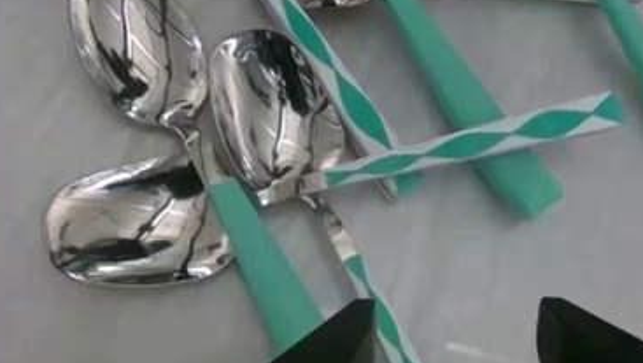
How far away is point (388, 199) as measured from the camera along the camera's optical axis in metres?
0.203

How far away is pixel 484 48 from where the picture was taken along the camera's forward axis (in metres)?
0.233

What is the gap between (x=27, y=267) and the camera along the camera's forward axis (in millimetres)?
180

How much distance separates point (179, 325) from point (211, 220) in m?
0.034

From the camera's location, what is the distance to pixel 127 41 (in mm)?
191

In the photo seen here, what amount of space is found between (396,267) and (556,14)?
0.457 feet

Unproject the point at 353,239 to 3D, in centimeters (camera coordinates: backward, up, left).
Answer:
(-19.6, -2.0, -1.1)

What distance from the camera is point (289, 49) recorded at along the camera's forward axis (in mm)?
195

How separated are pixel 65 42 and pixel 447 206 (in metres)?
0.143

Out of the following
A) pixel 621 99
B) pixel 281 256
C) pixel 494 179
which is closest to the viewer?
pixel 281 256

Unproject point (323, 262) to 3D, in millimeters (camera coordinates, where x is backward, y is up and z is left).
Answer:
(-192, -27, -1)

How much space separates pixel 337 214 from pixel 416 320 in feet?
0.149

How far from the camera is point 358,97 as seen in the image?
202 mm

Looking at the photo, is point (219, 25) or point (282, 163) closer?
point (282, 163)

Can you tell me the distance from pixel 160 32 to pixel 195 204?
5.8cm

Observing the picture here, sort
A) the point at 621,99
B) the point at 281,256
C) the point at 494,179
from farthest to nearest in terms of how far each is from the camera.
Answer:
the point at 621,99 > the point at 494,179 > the point at 281,256

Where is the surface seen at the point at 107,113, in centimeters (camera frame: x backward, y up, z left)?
(-20.1, 2.2, 6.9)

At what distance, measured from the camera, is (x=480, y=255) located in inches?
7.89

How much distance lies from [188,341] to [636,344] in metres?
0.136

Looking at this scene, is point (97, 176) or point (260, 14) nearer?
point (97, 176)

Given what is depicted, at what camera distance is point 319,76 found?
0.204m

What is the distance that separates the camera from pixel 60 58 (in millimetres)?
205
